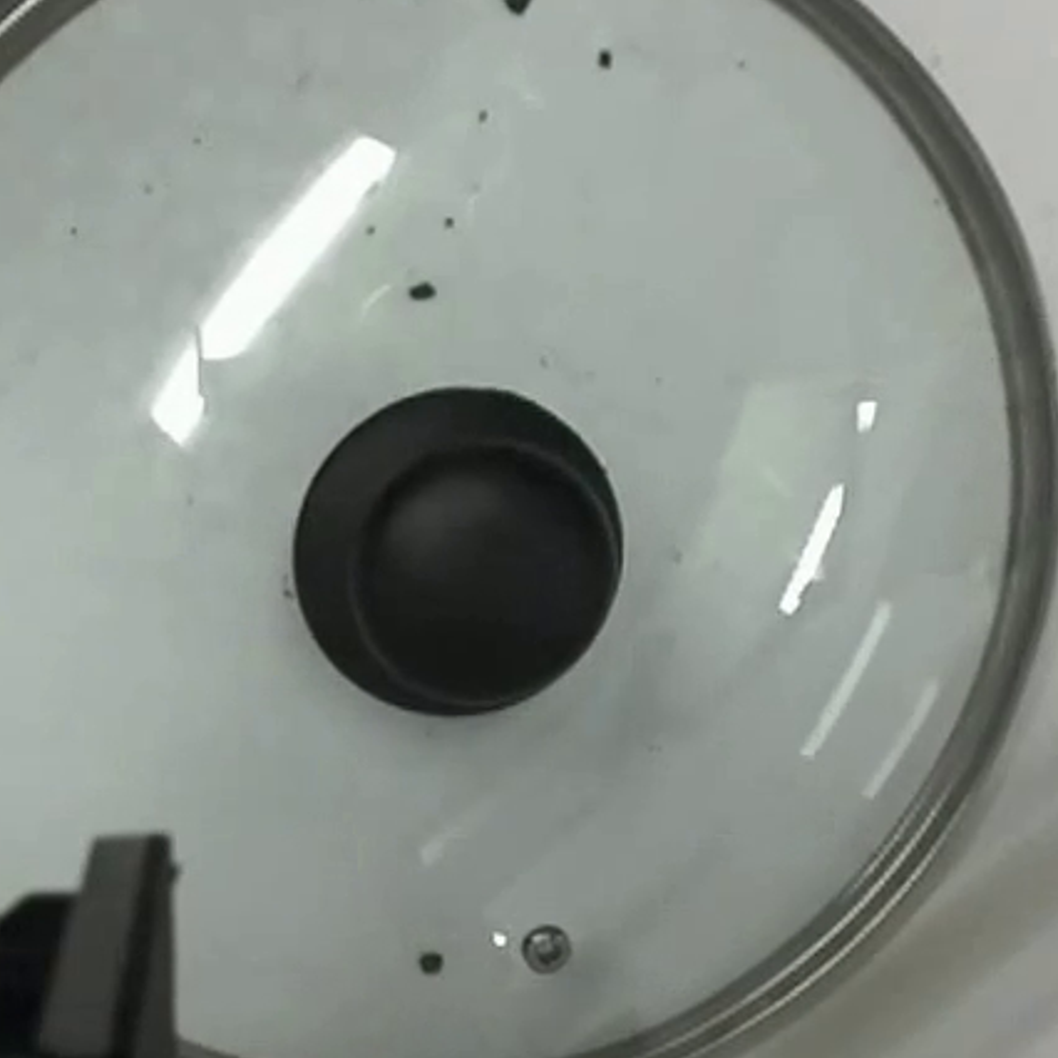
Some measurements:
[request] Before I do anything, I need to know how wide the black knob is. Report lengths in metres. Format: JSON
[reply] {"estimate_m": 0.059}
